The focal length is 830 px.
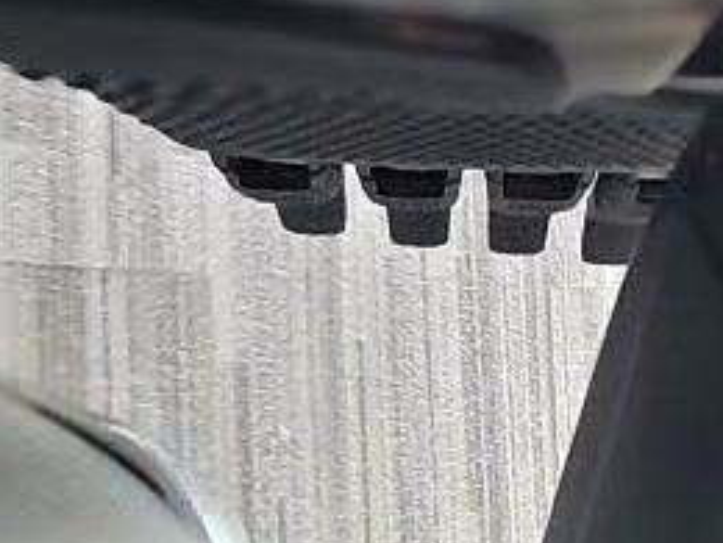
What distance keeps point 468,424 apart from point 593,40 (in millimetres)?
555

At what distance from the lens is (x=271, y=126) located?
80mm

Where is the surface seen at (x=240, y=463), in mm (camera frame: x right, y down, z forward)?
(-77, 124, 544)

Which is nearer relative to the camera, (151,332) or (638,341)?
(638,341)

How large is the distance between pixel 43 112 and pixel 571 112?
51.1 cm

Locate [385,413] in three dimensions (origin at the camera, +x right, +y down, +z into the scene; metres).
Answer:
(0.016, 0.099, 0.575)

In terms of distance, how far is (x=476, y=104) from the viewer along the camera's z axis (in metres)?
0.066

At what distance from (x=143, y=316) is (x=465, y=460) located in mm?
239

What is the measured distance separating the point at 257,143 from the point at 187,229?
1.549 feet

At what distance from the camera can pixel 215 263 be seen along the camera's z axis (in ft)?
1.808

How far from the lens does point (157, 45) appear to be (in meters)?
0.066

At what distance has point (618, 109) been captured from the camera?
2.44 inches

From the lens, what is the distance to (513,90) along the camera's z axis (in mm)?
61

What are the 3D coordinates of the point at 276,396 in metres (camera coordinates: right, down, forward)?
(-0.055, 0.083, 0.555)

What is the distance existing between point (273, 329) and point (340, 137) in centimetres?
48.3

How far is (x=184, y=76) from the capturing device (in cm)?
6.9

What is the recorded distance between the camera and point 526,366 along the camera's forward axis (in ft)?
2.000

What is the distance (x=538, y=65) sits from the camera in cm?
5.8

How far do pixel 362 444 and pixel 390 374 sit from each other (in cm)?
5.2

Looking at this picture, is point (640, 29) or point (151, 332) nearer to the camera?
point (640, 29)
